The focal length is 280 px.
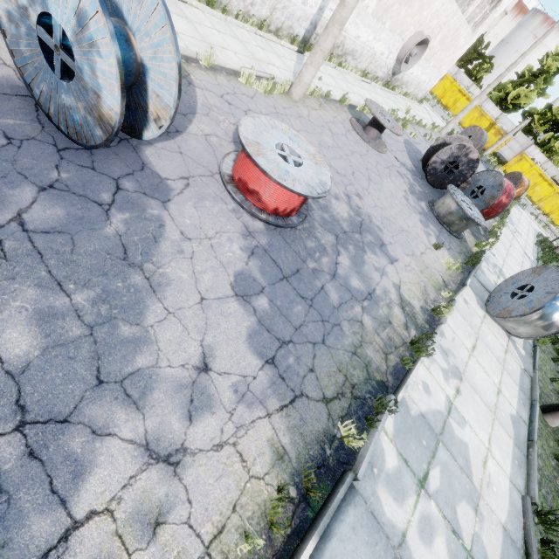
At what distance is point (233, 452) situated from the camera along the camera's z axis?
3.00m

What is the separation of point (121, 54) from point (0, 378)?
382 cm

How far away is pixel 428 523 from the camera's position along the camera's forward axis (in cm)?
381

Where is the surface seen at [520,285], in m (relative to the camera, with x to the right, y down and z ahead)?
(7.26, 0.17, 8.43)

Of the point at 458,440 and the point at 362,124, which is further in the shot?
the point at 362,124

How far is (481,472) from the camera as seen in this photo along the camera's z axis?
16.0ft

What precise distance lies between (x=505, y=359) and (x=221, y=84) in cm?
1059

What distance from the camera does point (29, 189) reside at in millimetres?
3287

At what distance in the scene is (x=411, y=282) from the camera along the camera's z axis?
281 inches

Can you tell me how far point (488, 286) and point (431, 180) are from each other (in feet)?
18.6

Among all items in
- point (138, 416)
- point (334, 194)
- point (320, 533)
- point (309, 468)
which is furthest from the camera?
point (334, 194)

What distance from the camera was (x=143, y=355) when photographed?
303 centimetres

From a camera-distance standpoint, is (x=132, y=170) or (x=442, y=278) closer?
(x=132, y=170)

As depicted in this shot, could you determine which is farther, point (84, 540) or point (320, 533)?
point (320, 533)

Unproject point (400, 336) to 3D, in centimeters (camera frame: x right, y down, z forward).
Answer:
(245, 116, 567)

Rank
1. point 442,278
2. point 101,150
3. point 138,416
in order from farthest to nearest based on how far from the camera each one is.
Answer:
point 442,278 → point 101,150 → point 138,416

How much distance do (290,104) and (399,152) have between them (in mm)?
6753

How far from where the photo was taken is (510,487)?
5.07 meters

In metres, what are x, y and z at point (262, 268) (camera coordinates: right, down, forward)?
(-0.28, -0.18, 4.62)

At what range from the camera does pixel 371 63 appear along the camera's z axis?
17.5 metres

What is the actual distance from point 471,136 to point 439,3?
10321 mm

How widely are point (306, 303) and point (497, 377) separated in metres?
5.78

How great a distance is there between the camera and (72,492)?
2.24m
